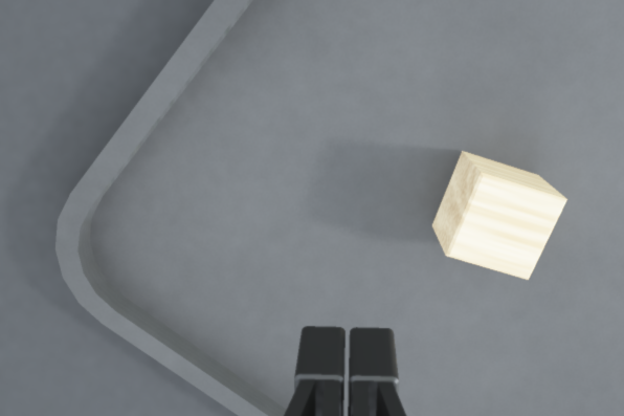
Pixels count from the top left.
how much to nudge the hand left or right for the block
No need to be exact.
Right by 0.04 m
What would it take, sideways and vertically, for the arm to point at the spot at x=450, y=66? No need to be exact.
Right by 0.03 m, then up by 0.04 m
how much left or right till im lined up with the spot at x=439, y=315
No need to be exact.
Right by 0.03 m
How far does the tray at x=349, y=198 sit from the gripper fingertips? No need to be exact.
0.10 m
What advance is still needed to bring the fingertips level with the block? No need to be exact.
0.07 m
